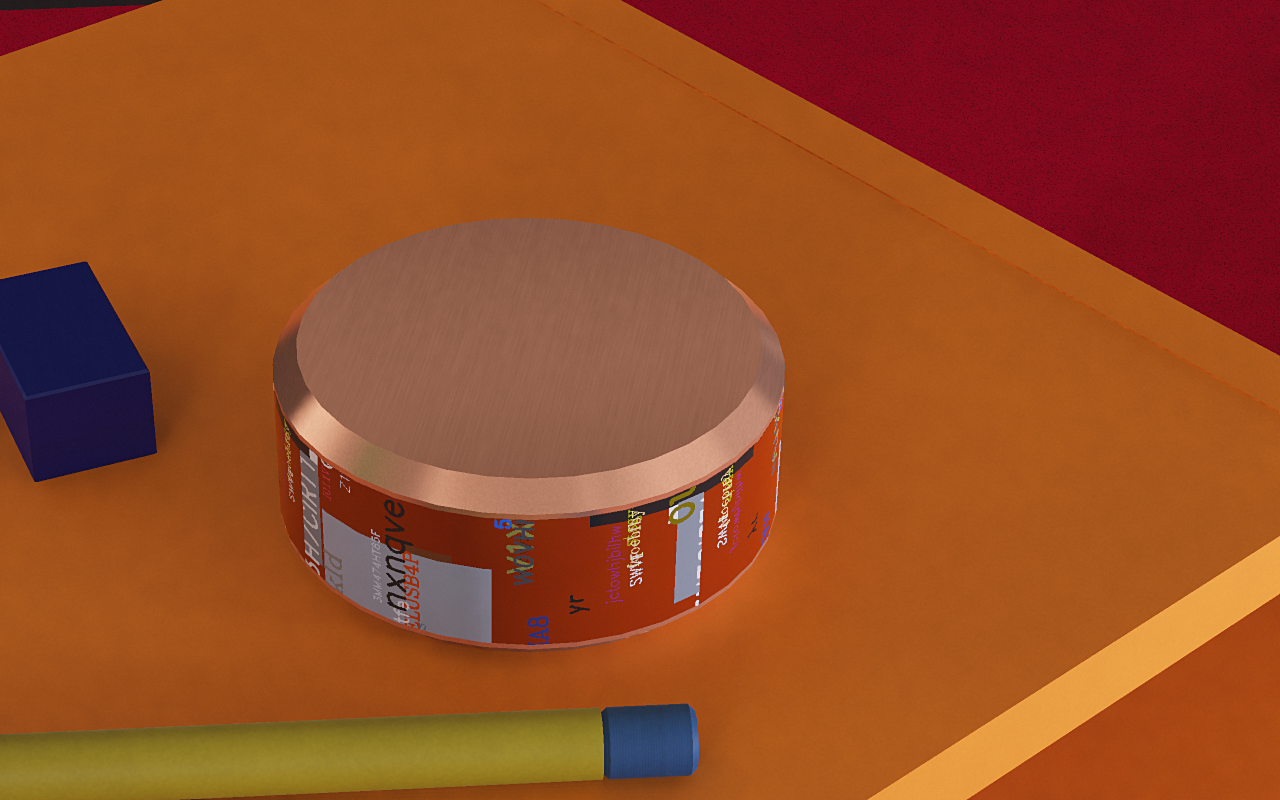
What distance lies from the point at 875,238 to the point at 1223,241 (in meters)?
2.131

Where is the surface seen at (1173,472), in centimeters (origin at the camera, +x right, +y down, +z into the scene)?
(9.5, 1.3, 50.3)

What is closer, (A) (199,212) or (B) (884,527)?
(B) (884,527)

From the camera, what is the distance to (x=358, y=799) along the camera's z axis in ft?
1.409

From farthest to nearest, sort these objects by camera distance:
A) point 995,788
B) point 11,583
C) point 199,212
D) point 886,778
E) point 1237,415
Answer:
point 995,788, point 199,212, point 1237,415, point 11,583, point 886,778

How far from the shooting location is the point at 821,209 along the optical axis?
57.4 cm

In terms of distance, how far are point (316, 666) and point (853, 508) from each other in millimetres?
99

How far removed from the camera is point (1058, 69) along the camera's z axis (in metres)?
2.900

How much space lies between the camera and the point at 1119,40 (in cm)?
295.5

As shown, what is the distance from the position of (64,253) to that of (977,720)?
0.211 metres

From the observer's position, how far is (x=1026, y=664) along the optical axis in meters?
0.459

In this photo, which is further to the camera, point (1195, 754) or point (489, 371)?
point (1195, 754)

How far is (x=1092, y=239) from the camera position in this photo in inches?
103.60

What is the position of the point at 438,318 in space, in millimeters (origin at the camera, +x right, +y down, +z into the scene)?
(-34, -14, 474)

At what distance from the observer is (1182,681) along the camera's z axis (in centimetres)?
56.6

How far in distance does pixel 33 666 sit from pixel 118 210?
0.139 meters

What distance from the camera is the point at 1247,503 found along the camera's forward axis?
49.7 centimetres
